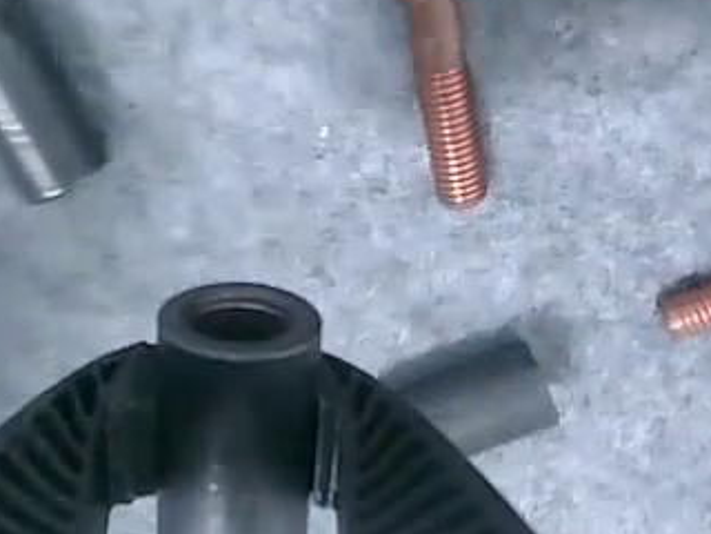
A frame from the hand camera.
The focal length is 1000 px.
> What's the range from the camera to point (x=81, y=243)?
Approximately 7.7 inches.
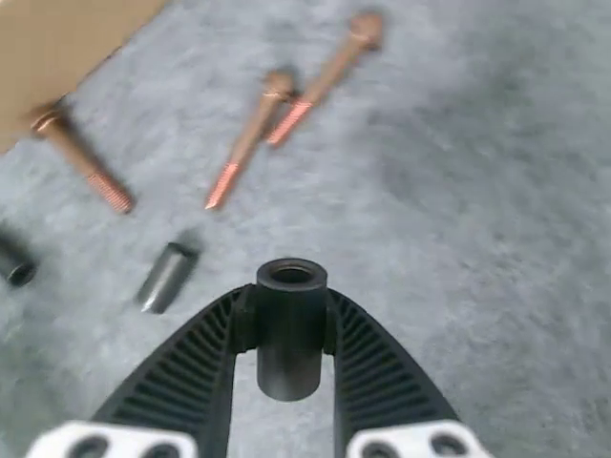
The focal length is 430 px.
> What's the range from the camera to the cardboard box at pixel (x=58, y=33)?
Approximately 8.1 inches.
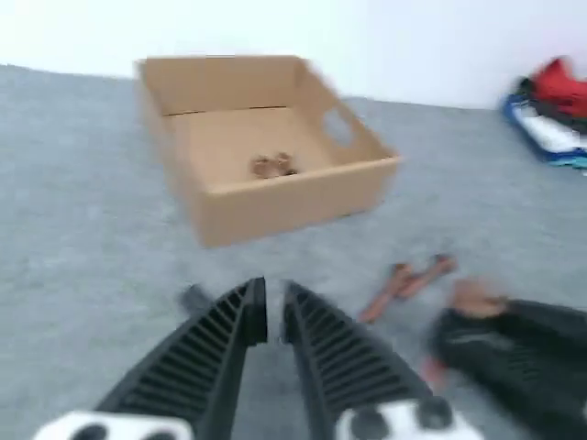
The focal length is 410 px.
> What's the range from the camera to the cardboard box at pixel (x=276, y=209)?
Approximately 13.5 inches.
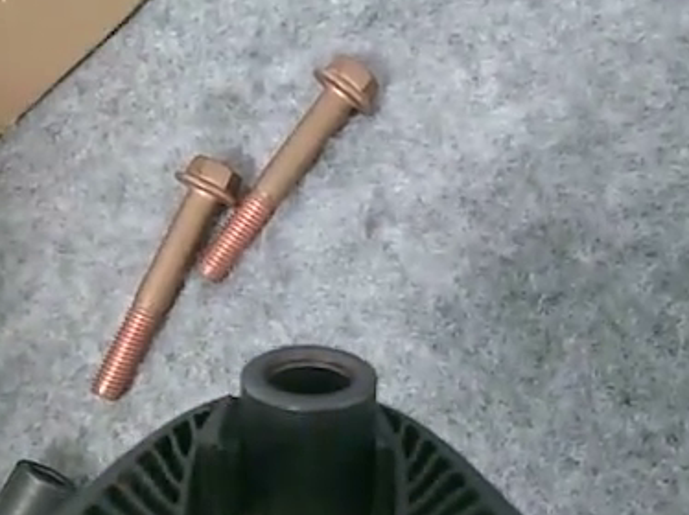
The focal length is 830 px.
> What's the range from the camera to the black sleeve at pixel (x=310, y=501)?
Approximately 4.5 inches.
